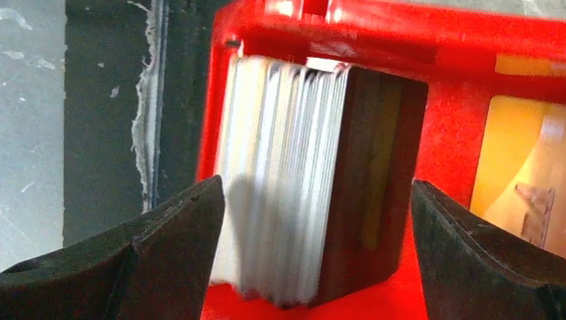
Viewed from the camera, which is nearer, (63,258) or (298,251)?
(63,258)

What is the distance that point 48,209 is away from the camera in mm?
262

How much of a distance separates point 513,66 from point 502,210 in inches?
2.91

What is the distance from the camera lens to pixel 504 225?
0.561 feet

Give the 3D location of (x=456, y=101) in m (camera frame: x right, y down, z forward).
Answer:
(0.073, -0.025, 0.174)

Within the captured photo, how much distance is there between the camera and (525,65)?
0.115 meters

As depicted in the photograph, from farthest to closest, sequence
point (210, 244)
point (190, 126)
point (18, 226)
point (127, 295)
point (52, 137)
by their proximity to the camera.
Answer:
point (18, 226), point (52, 137), point (190, 126), point (210, 244), point (127, 295)

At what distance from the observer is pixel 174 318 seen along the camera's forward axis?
111 mm

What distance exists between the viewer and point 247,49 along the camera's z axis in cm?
15.0

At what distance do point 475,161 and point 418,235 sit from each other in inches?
2.44

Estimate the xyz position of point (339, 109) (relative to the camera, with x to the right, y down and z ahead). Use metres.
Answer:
(0.020, -0.017, 0.146)

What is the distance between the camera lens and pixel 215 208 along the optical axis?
0.144 m

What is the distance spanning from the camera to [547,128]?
0.160 metres

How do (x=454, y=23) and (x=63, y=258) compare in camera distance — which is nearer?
(x=63, y=258)

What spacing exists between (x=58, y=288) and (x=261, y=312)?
10.2 cm

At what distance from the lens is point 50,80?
0.244 meters

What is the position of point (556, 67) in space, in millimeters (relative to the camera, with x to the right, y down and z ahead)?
(75, -25, 109)

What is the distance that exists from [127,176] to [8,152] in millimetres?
80

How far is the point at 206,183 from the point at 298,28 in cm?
5.6

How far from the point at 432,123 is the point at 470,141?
0.017 metres

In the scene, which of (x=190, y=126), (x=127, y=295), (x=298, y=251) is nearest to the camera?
(x=127, y=295)

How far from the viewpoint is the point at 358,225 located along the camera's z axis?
167mm

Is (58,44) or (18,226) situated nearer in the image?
(58,44)
